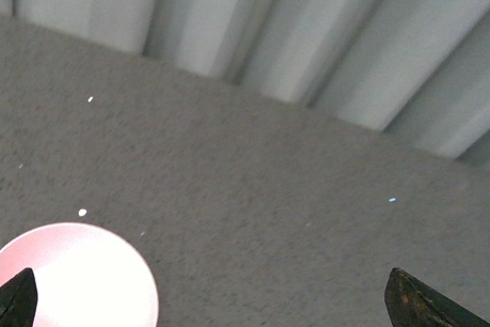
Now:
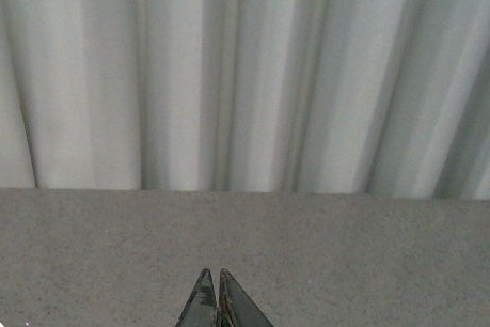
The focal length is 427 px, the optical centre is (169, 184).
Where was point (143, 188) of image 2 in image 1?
[145, 55]
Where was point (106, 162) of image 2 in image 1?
[108, 10]
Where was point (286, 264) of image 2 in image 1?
[288, 197]
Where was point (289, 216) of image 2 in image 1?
[304, 139]
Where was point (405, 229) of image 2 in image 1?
[421, 189]
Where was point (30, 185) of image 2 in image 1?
[5, 10]
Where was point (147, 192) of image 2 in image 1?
[149, 62]
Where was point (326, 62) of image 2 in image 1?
out of view
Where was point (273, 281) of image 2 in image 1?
[270, 214]
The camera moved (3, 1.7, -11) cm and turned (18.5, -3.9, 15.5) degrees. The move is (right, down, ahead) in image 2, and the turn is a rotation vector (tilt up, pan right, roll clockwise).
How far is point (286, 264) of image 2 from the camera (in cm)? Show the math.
Same point in image 1: (288, 197)
Lens distortion: small
Without the rotation = (288, 197) rotated by (-18.5, 3.9, -15.5) degrees = (346, 301)
Disparity in x = 346 − 286 = 60 px
Pixels from centre = 346 − 169 = 177 px
Depth = (focal length × move right − pixels from centre × move ahead) ÷ disparity = (427 × 3 − 177 × (-11)) ÷ 60 = (1281 − (-1947)) ÷ 60 = 3228 ÷ 60 = 53.8 cm
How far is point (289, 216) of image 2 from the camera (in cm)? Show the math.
Same point in image 1: (304, 139)
Lens distortion: small
Without the rotation = (304, 139) rotated by (-18.5, 3.9, -15.5) degrees = (339, 237)
Disparity in x = 339 − 289 = 50 px
Pixels from centre = 339 − 169 = 170 px
Depth = (focal length × move right − pixels from centre × move ahead) ÷ disparity = (427 × 3 − 170 × (-11)) ÷ 50 = (1281 − (-1870)) ÷ 50 = 3151 ÷ 50 = 63.0 cm
